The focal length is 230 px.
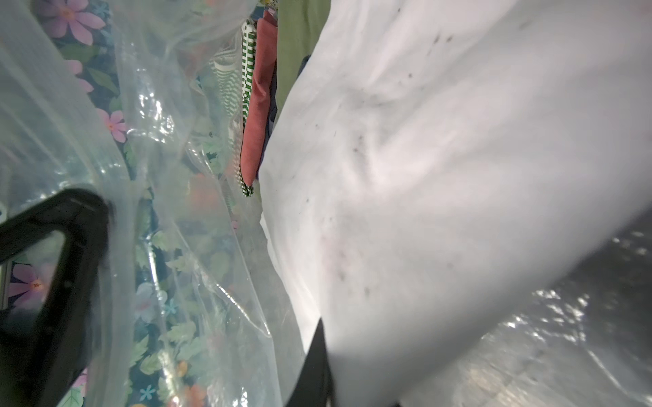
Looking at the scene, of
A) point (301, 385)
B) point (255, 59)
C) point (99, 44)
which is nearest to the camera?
point (301, 385)

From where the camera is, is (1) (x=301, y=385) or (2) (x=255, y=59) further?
(2) (x=255, y=59)

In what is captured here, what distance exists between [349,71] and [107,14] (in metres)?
0.677

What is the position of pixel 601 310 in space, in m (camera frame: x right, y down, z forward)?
(0.104, 0.040, 0.088)

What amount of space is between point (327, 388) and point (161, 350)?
73.4 cm

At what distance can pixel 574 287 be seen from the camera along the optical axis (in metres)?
0.095

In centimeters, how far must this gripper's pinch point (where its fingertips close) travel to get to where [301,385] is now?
3.3

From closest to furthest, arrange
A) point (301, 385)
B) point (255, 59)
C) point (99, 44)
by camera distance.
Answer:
point (301, 385) < point (255, 59) < point (99, 44)

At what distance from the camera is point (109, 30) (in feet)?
1.644

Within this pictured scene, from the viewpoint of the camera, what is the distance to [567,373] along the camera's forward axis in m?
0.094

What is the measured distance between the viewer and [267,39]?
0.330 m

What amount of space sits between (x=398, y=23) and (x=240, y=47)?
361mm

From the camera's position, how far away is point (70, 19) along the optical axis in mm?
471

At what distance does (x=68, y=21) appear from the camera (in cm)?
47.0

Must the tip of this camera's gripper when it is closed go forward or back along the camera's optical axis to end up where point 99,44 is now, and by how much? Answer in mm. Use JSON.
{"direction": "forward", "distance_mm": 400}

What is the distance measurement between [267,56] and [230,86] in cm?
12.2

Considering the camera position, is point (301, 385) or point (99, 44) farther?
point (99, 44)

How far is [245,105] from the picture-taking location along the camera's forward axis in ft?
1.238

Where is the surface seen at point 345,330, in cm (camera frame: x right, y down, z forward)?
(0.5, 4.8, 9.1)

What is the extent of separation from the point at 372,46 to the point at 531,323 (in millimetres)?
158

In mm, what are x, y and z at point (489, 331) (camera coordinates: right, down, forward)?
(76, 60, 110)

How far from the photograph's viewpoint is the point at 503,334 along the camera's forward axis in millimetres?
111

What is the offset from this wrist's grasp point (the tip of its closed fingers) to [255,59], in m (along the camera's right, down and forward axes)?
(-0.116, -0.248, 0.246)

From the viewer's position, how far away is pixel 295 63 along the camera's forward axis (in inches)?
10.94

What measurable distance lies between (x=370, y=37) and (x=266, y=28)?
26.0 cm
